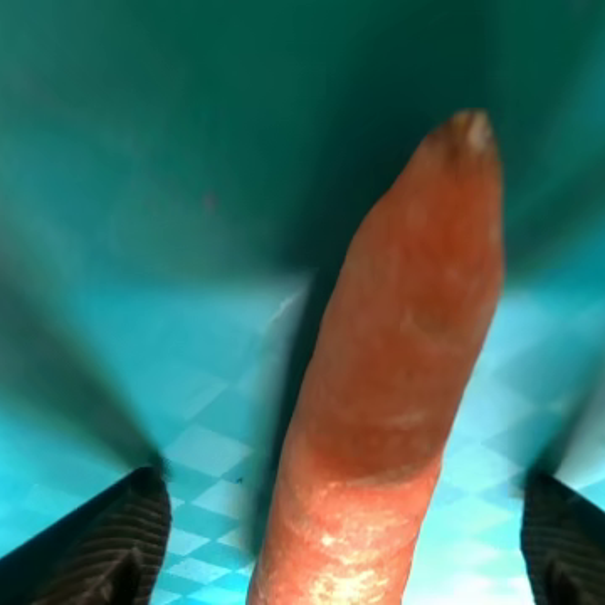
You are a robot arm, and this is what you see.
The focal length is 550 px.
> How far do the fingertips need to slide left or right to match up with the carrot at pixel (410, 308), in centimetres? Answer in JSON. Positive means left.
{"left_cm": -0.6}
> What's the camera depth reading for the carrot, in centimetres? Answer in JSON.
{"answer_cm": 4.6}
> Which vertical adjustment, up or down in the camera picture, aims the jaws straight at the carrot? Answer in JSON.
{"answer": "up"}
